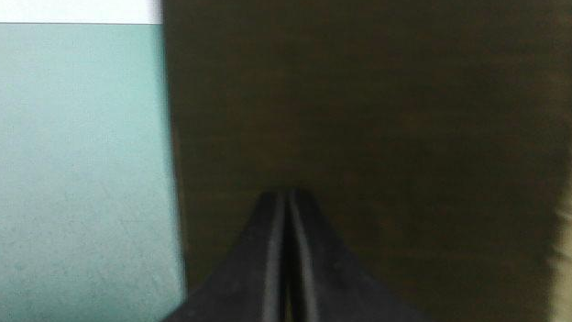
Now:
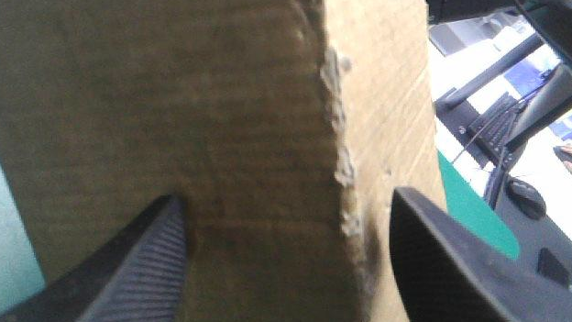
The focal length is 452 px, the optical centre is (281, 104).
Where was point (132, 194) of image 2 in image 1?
moved
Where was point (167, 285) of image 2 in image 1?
on the gripper
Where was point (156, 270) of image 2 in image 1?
on the gripper
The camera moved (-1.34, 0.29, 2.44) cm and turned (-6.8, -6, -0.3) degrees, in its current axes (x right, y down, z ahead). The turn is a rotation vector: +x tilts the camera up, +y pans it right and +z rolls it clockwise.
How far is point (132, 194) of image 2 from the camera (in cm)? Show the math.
In image 1: it moved, so can't triangulate
Depth by eye ~ 12.4 cm
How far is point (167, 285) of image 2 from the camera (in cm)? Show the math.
In image 1: it moves with the camera, so can't triangulate
Depth by eye ~ 10.4 cm
